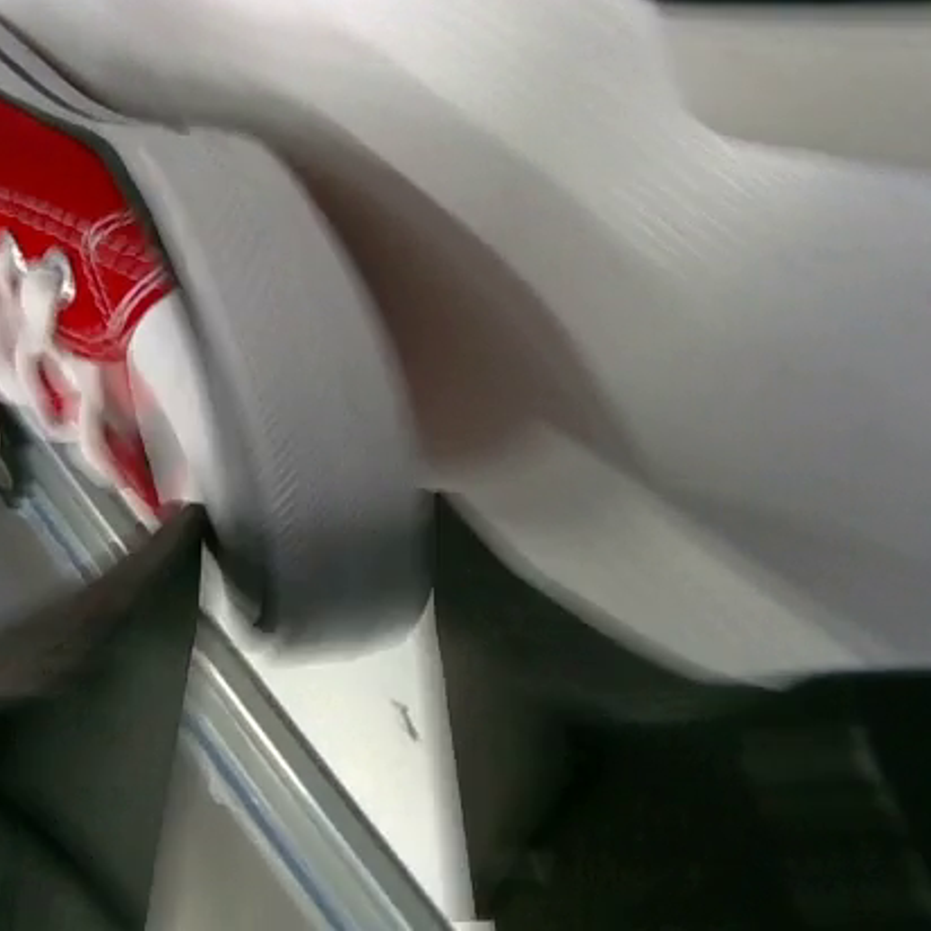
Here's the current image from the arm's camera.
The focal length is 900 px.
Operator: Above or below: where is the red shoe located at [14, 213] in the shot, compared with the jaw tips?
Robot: Above
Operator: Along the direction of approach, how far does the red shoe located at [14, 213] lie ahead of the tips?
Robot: 5.0 cm
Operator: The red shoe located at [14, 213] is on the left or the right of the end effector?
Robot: Left
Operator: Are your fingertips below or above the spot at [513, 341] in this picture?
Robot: Below
